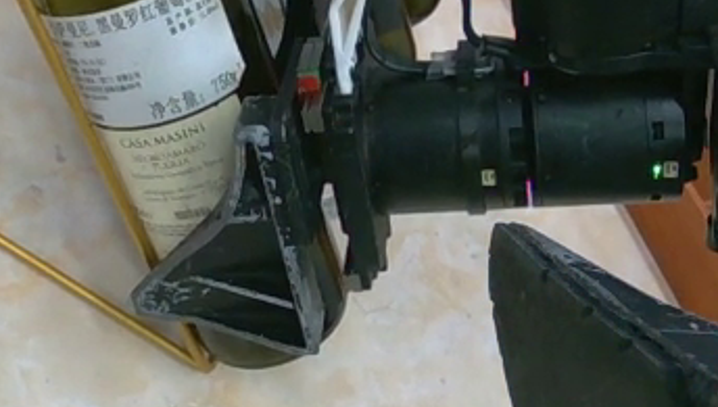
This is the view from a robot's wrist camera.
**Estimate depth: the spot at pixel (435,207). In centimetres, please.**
32.7 centimetres

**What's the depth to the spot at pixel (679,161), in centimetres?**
30.5 centimetres

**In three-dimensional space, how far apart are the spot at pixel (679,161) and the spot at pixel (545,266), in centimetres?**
19.2 centimetres

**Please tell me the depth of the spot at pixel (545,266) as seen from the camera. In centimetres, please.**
13.0 centimetres

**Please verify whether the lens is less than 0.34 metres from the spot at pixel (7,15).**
no

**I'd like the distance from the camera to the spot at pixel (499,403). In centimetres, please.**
51.2 centimetres

